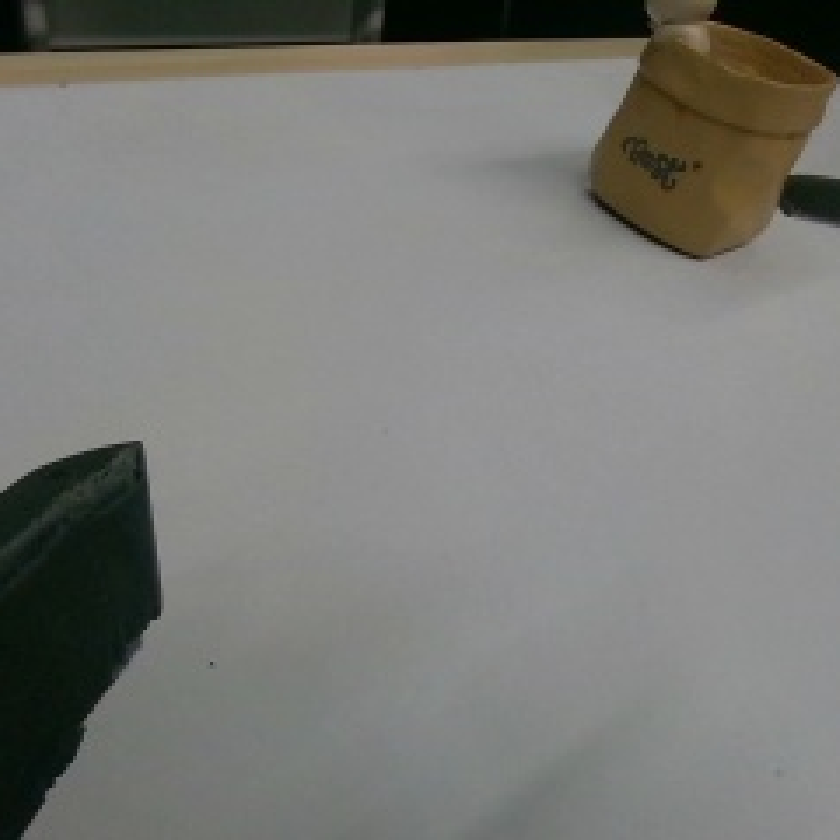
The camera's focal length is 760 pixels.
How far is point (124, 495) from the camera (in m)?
0.078
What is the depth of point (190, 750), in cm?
14.3
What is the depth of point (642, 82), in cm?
31.8
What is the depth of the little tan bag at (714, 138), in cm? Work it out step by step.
Physical size ≈ 7.5 cm
Endpoints: (627, 95), (786, 175)
Size in the image = √((786 − 627)² + (175 − 95)²) = 178 px
Depth = focal length × physical size ÷ size in the image = 760 × 7.5 ÷ 178 = 32.0 cm
